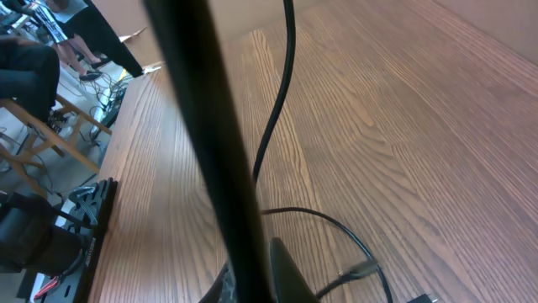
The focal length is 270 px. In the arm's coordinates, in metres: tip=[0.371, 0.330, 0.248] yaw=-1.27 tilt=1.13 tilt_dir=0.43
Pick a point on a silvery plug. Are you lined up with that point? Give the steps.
Silvery plug: pixel (361, 269)
Where the gripper would land if lowered vertically: below the image
Offset right in the image ≈ 0.045 m
Offset up in the image ≈ 0.059 m
Image right, in the arm's axes = (cos(yaw), sin(yaw)) = (cos(-1.27), sin(-1.27)) = (0.296, -0.955)
Image up, in the arm's axes = (-sin(yaw), cos(yaw)) = (0.955, 0.296)
Move = offset right · image right + offset up · image up = 0.045 · (0.296, -0.955) + 0.059 · (0.955, 0.296) = (0.070, -0.026) m
Target = tip + move = (0.371, 0.330) + (0.070, -0.026) = (0.441, 0.304) m
Length of the move = √(0.070² + (-0.026)²) = 0.075 m
Lined up (within 0.02 m)? 0.075 ≥ 0.02, so no
